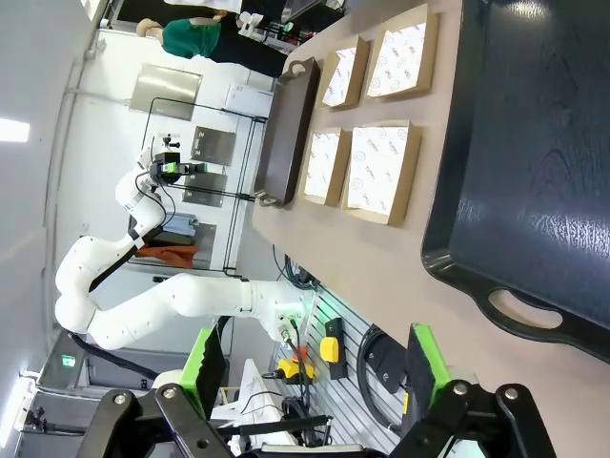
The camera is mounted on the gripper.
How far into the scene is the spot at pixel [206, 221], counting from the camera (m)? Just the number. Answer: 4.20
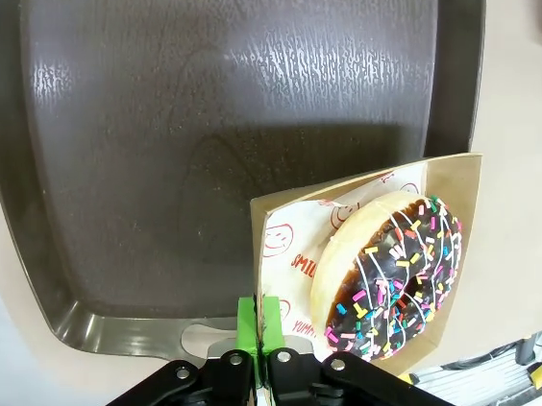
How far into the scene is the spot at pixel [162, 142], counting from the camera (m)? Just the number. Answer: 0.19
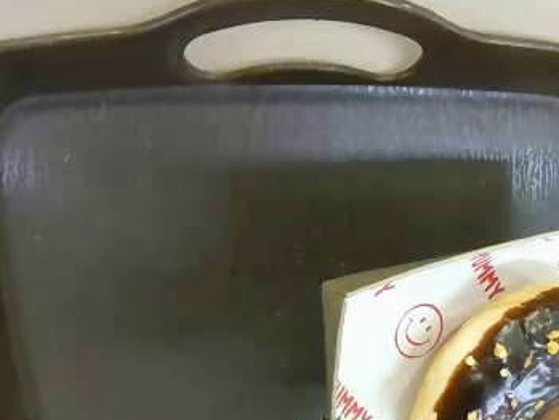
How far into the scene is the spot at pixel [47, 185], counting from the camera (m)? Just the number. Answer: 0.22
